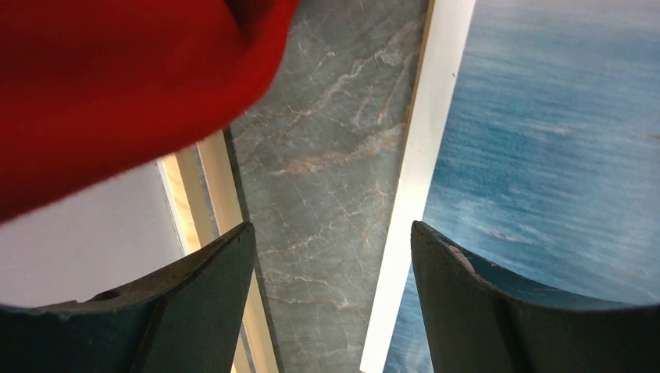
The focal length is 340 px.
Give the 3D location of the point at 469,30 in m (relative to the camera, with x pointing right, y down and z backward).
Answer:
(0.062, -0.070, -0.148)

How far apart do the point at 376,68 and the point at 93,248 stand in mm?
230

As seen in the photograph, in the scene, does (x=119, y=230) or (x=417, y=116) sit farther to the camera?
(x=119, y=230)

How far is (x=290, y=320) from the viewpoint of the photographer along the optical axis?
0.260m

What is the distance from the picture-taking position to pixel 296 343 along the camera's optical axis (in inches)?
10.48

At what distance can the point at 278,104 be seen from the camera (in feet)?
0.657

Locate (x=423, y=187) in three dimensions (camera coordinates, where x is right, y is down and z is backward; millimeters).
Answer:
(51, 1, -181)

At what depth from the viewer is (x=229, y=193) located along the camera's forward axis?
0.741 ft

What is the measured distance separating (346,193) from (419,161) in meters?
0.048

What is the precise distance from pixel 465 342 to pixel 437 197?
0.104m

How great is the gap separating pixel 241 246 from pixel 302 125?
9.4 centimetres

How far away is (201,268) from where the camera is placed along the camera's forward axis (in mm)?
93

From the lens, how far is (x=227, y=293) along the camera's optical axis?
0.360 feet

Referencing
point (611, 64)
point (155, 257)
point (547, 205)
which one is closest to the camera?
point (611, 64)

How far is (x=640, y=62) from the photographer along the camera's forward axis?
129 millimetres

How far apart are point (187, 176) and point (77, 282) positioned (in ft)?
0.414

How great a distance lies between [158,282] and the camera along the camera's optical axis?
84mm

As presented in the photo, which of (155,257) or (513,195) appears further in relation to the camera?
(155,257)

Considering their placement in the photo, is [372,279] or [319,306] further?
[319,306]

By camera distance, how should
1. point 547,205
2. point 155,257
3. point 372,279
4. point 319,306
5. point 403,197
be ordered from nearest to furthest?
point 547,205
point 403,197
point 372,279
point 319,306
point 155,257

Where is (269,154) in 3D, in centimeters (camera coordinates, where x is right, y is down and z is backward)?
(-3.8, -2.1, -21.5)

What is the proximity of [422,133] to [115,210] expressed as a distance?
0.223 m

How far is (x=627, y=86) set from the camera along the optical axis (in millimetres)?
133
